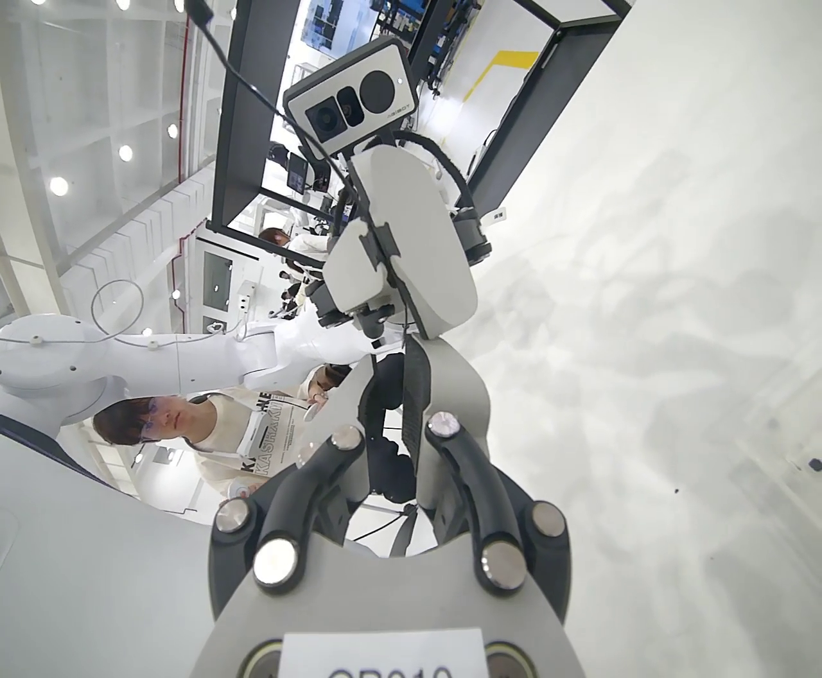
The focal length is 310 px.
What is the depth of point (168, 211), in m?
3.025
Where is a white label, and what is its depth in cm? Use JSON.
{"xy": [454, 653], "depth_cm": 4.6}
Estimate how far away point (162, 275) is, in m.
3.434
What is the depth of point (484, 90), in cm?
222.6
